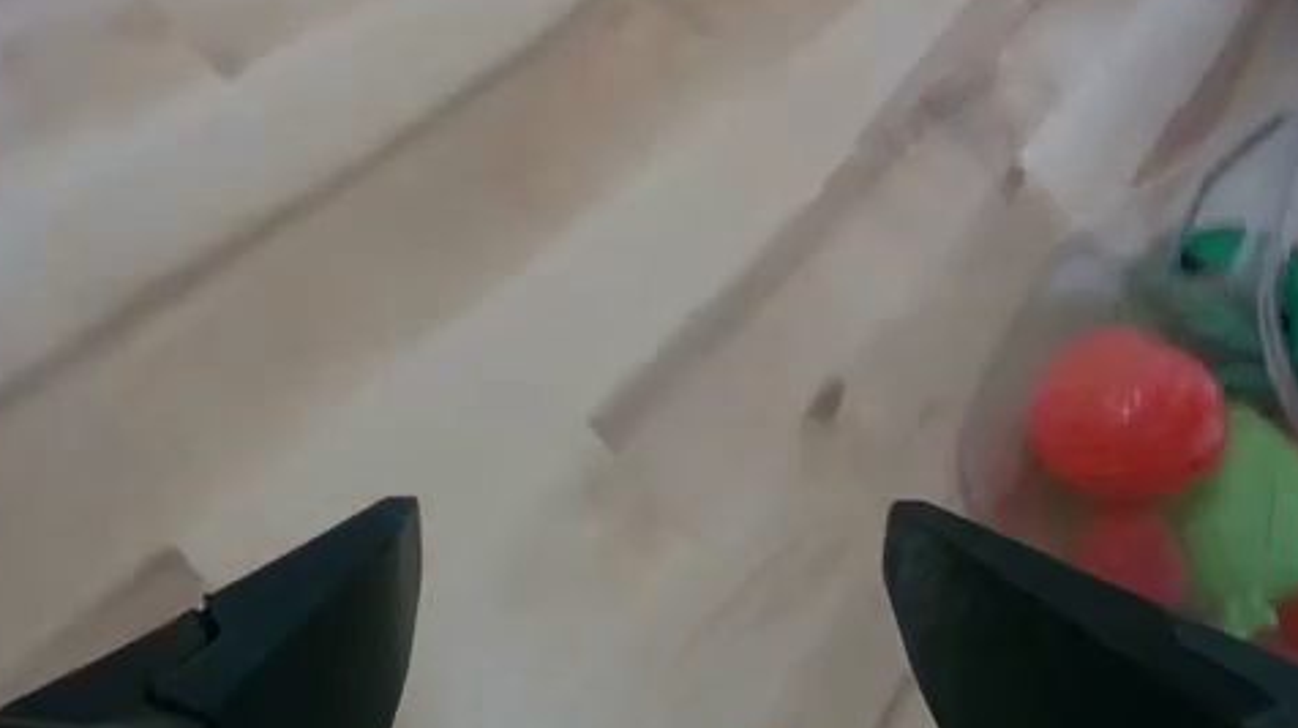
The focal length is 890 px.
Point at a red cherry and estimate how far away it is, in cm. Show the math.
Position in the image: (1130, 399)
Opposite edges: (1092, 494), (1168, 343)
Span in pixels = √((1168 − 1092)² + (494 − 343)²) = 169 px
True span ≈ 5.3 cm
Distance from the camera = focal length × true span ÷ span in pixels = 890 × 5.3 ÷ 169 = 27.9 cm
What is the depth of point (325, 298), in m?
0.22
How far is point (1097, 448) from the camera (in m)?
0.26
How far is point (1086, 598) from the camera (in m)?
0.08
